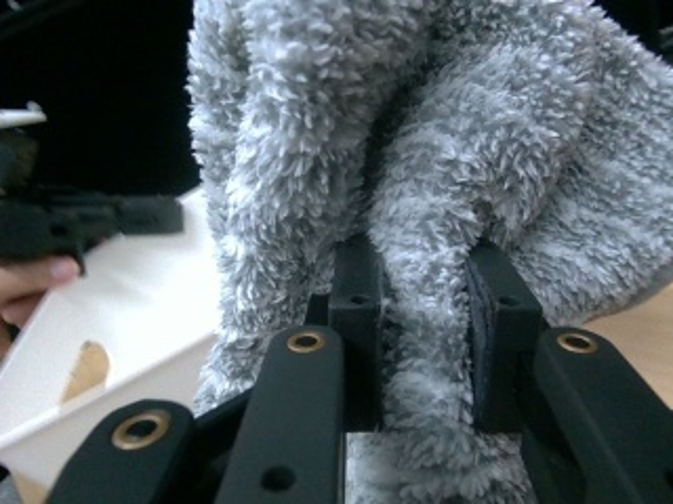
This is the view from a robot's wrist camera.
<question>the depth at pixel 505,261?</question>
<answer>8.9 centimeters</answer>
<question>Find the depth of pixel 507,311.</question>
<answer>7.5 centimeters</answer>
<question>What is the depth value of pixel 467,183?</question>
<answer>9.2 centimeters</answer>
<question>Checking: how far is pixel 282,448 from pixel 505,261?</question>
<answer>5.8 centimeters</answer>
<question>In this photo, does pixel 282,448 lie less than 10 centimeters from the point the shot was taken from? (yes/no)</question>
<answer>yes</answer>
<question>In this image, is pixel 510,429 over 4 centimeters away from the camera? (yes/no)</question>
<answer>yes</answer>
